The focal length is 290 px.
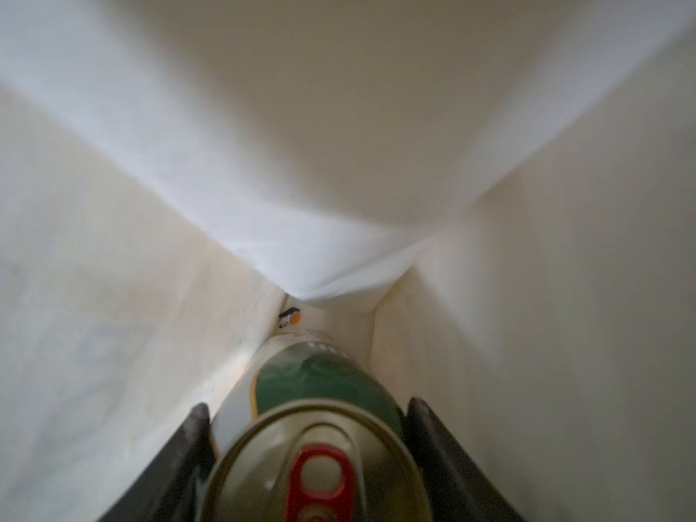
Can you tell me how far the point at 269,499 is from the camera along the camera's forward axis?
0.07 m

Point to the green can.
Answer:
(325,384)

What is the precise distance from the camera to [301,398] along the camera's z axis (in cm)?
6.9

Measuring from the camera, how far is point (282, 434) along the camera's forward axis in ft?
0.22

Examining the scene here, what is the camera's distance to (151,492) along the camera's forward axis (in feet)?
0.19

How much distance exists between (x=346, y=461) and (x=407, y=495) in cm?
1.7

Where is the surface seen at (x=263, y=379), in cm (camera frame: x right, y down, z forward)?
(-2.3, 3.0, 7.7)

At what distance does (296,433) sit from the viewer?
6.7 centimetres

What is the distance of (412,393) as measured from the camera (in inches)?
7.13

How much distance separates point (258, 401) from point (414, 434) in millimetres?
46

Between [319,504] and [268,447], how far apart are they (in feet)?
0.06

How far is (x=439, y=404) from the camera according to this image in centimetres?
18.1

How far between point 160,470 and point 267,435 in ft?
0.09

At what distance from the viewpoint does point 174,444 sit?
70 millimetres

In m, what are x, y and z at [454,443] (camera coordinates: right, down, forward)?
(0.026, 0.043, 0.080)
